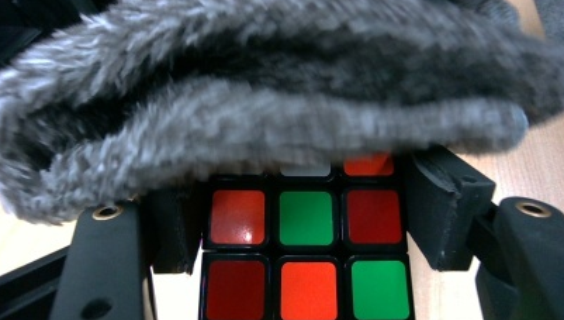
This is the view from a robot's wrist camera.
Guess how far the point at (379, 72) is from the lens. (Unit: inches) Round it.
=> About 3 in
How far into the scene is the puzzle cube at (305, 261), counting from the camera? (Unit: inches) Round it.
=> About 3 in
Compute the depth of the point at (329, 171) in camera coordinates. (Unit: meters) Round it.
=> About 0.09 m
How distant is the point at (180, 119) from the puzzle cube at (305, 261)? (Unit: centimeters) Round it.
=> About 5 cm
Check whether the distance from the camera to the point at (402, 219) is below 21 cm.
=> Yes
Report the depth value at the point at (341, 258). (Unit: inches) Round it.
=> About 3 in
